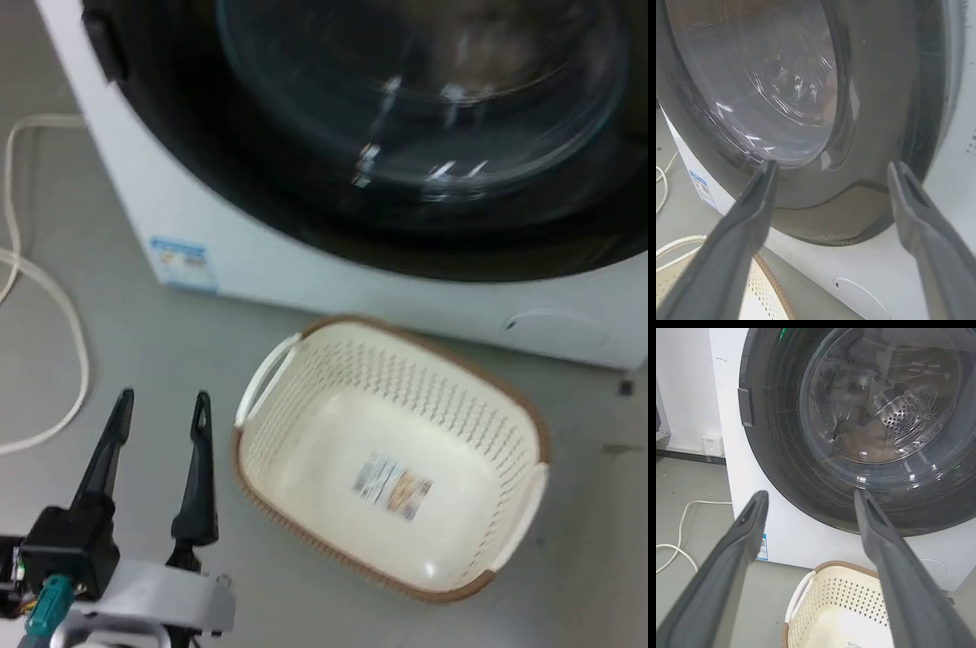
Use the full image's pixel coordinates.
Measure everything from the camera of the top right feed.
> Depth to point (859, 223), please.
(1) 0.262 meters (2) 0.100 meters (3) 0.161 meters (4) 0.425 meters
1
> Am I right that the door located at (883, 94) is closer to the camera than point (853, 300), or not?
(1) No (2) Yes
2
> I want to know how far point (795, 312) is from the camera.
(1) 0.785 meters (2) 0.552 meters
2
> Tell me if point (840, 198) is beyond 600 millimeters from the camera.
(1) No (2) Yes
1
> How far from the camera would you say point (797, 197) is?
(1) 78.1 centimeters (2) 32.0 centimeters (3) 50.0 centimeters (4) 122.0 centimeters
2
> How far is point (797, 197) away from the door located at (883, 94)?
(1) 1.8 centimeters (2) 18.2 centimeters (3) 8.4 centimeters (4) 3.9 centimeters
2
